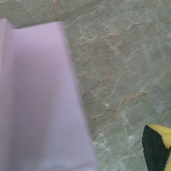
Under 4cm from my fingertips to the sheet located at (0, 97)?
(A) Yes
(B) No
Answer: B
